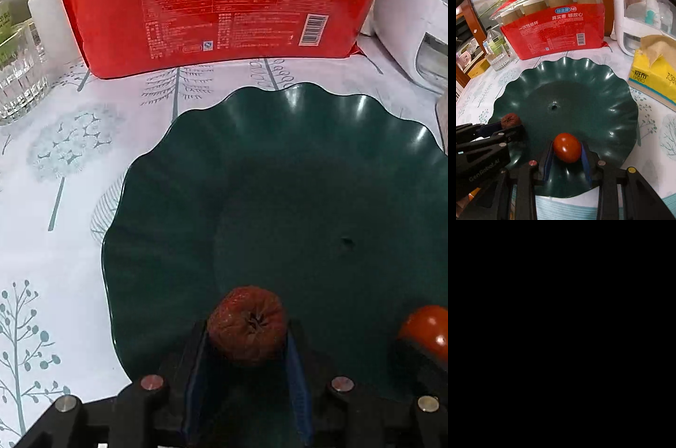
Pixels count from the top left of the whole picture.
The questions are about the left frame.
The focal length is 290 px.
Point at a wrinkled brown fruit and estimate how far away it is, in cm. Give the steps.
Location: (247, 326)
Edge pixels: (216, 349), (281, 302)
Size in pixels = sqrt((281 - 216)^2 + (349 - 302)^2) = 80 px
Physical size: about 3.1 cm
Distance from the camera = focal length * physical size / size in pixels = 290 * 3.1 / 80 = 11.2 cm
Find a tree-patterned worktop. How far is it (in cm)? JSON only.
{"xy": [9, 201], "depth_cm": 16.1}
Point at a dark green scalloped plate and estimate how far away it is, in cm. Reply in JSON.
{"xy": [306, 183], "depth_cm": 16.6}
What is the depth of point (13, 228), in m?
0.15
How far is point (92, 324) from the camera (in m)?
0.13
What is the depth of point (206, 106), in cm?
20.1
